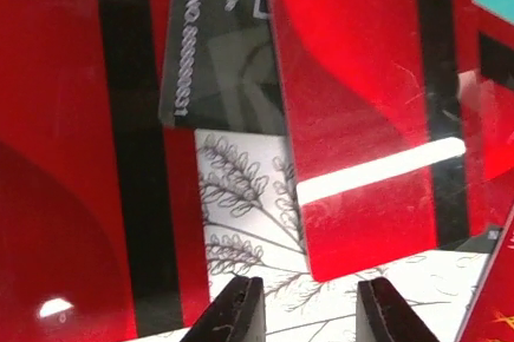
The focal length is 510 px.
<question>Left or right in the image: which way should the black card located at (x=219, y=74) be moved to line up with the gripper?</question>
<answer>Right.</answer>
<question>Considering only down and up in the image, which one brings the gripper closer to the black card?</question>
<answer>Up.</answer>
